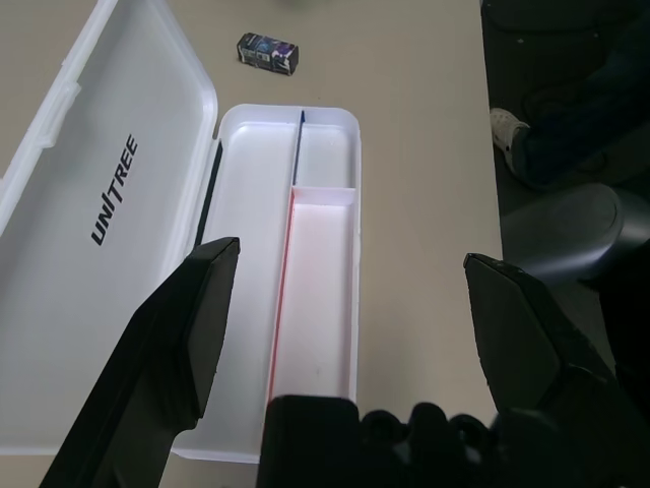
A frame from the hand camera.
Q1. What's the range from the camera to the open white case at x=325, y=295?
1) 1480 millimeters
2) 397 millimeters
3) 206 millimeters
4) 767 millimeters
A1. 3

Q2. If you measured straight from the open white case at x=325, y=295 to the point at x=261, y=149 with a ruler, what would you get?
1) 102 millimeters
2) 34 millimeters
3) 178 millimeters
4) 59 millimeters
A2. 1

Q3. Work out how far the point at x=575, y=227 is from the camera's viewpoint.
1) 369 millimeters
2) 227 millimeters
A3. 1

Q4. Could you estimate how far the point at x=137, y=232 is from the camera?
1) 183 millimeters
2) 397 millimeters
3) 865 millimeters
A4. 1

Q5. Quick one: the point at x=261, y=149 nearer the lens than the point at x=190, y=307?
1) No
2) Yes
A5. 1

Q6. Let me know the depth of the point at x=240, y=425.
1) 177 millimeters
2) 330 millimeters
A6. 1

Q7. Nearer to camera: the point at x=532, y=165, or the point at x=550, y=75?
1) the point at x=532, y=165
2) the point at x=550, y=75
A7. 1

